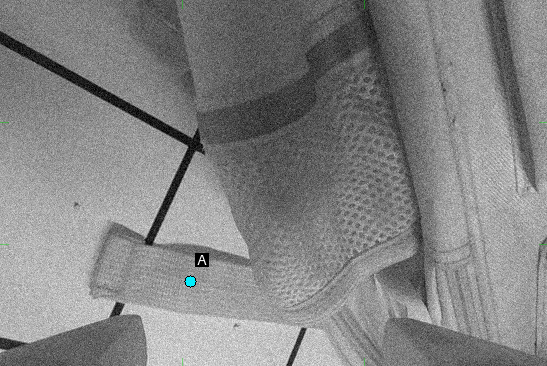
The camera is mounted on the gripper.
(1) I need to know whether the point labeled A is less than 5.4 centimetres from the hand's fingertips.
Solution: No
